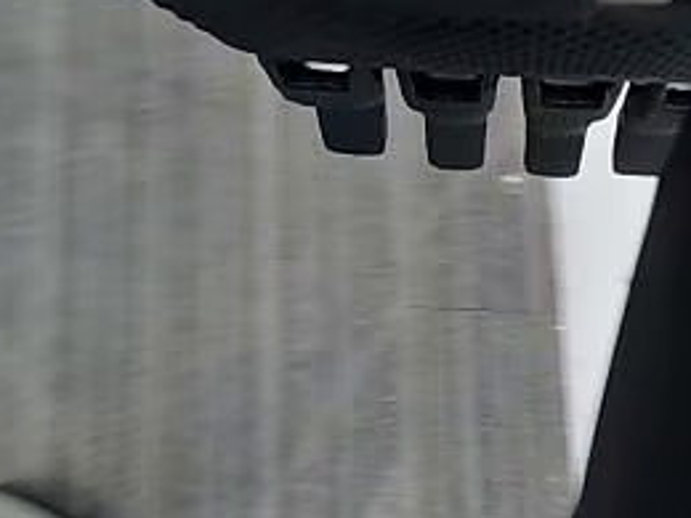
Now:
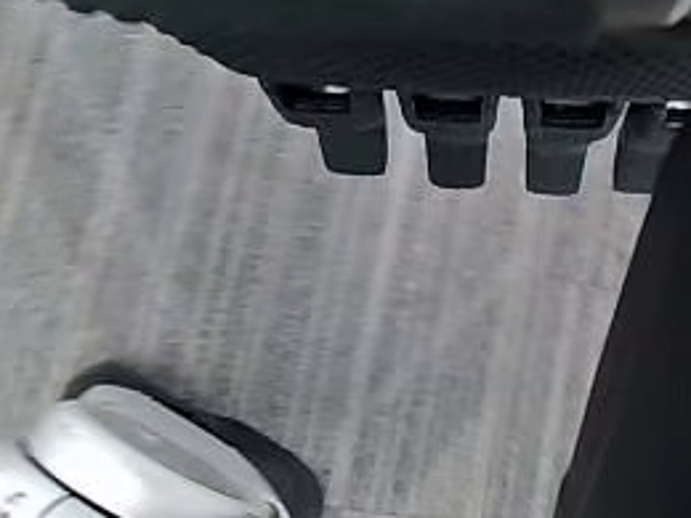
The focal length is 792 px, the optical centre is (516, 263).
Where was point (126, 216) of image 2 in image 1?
out of view
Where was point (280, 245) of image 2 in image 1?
[158, 333]
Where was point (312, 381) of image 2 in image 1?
[219, 464]
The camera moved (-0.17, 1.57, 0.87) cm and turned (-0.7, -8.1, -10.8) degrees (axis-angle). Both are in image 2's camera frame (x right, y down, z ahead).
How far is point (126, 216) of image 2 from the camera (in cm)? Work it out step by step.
Match in image 1: out of view, so can't triangulate
Estimated depth: about 57.2 cm
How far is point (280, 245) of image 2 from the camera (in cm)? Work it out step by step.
Match in image 1: (158, 333)
Lens distortion: small
Corrected for the turn = (158, 333) rotated by (0.7, 8.1, 10.8) degrees = (280, 265)
Parallax in y = 265 - 245 = 20 px
Pixels from centre = 265 - 263 = 2 px
Depth = (focal length * move down - pixels from centre * move ahead) / parallax = (792 * 1.57 - 2 * 0.87) / 20 = (1243.44 - 1.74) / 20 = 1241.7 / 20 = 62.1 cm
